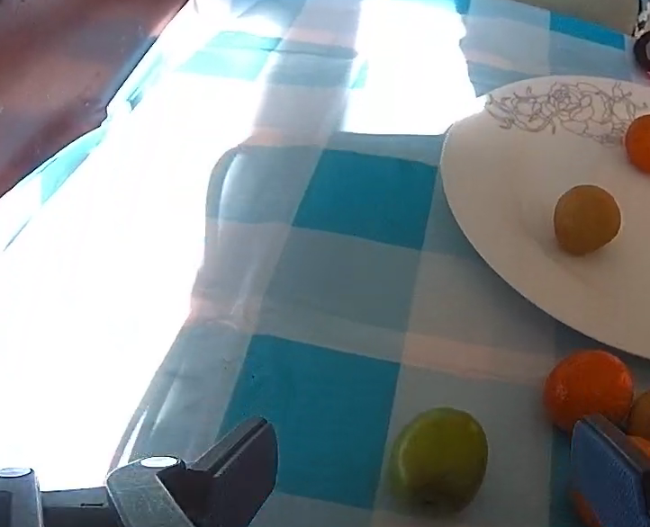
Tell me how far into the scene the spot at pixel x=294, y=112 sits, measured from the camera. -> 34.6 cm
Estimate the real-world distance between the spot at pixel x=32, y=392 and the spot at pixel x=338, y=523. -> 12.1 cm
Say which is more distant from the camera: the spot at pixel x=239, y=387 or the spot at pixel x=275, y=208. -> The spot at pixel x=275, y=208
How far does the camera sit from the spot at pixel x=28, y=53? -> 27.8 cm
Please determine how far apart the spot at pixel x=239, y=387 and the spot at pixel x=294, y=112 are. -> 16.7 cm
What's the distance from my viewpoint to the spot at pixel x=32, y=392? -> 22.9 cm
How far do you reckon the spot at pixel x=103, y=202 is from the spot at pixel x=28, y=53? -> 7.9 cm
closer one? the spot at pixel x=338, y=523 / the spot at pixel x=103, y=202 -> The spot at pixel x=338, y=523
